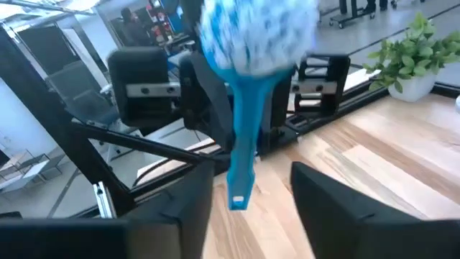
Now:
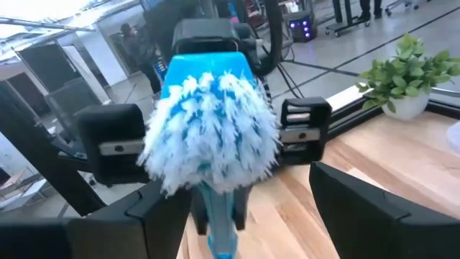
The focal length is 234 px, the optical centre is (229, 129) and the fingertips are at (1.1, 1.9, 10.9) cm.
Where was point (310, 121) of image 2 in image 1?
[327, 76]
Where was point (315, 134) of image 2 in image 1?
[332, 87]
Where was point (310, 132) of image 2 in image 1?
[327, 85]
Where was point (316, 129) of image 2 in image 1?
[333, 83]
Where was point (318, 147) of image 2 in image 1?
[333, 103]
